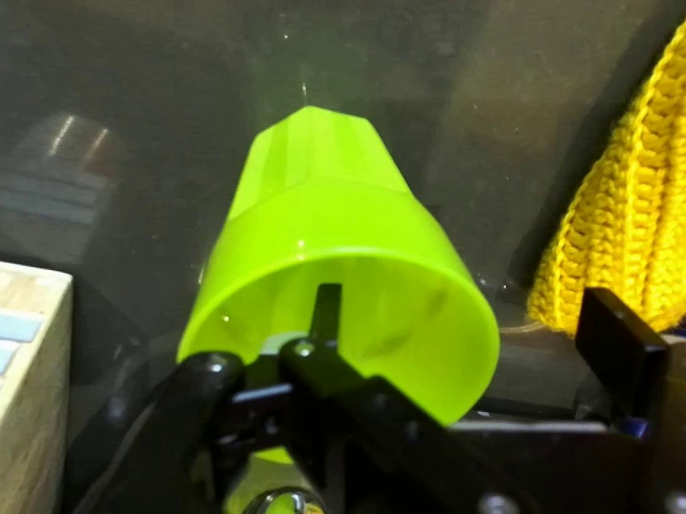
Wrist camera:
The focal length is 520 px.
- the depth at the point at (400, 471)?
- roughly 79 millimetres
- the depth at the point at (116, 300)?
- roughly 263 millimetres
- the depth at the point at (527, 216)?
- roughly 252 millimetres
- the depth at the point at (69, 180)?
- roughly 224 millimetres
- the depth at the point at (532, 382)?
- roughly 332 millimetres
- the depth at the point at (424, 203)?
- roughly 243 millimetres
